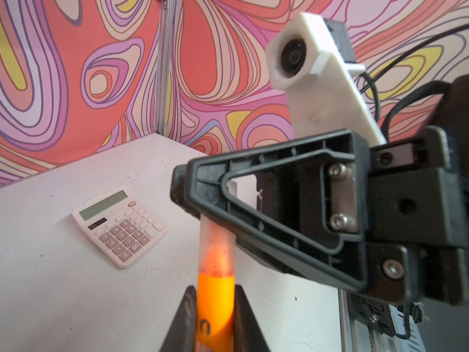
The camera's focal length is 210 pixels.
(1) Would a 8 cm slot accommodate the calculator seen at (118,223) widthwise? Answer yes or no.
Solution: No.
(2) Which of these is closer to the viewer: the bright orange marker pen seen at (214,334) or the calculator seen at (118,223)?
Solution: bright orange marker pen
